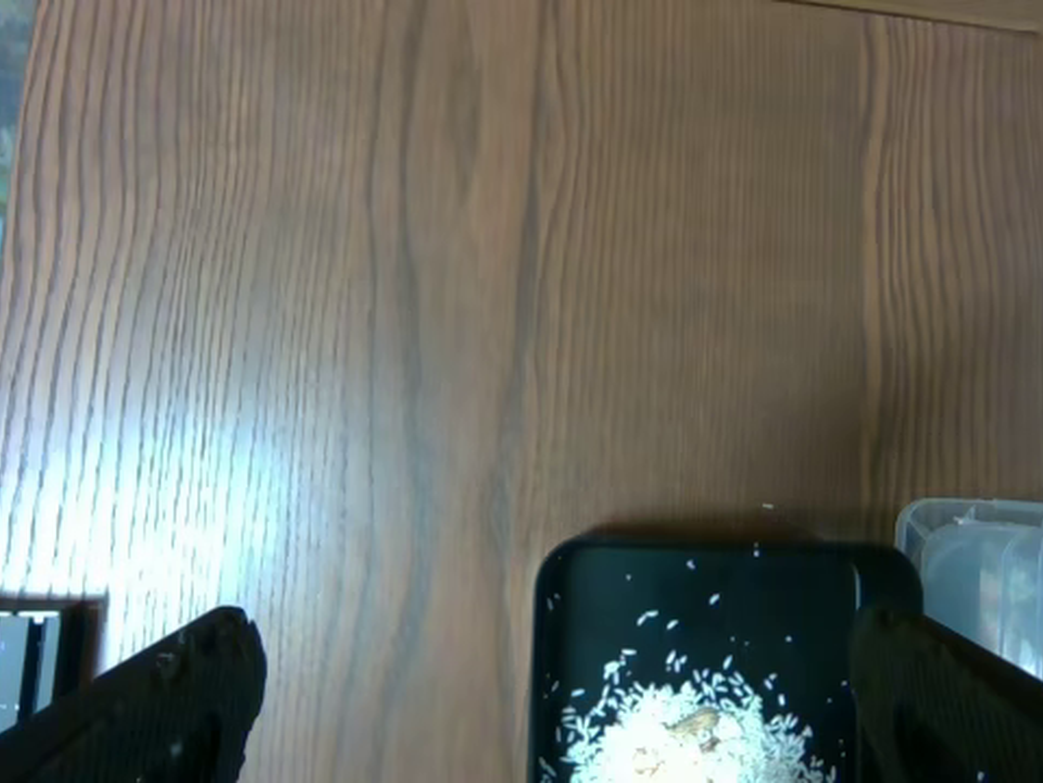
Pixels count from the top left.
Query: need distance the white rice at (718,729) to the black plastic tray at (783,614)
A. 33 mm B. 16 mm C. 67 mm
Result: C.
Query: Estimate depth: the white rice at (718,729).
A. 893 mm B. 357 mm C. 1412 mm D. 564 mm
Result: B.
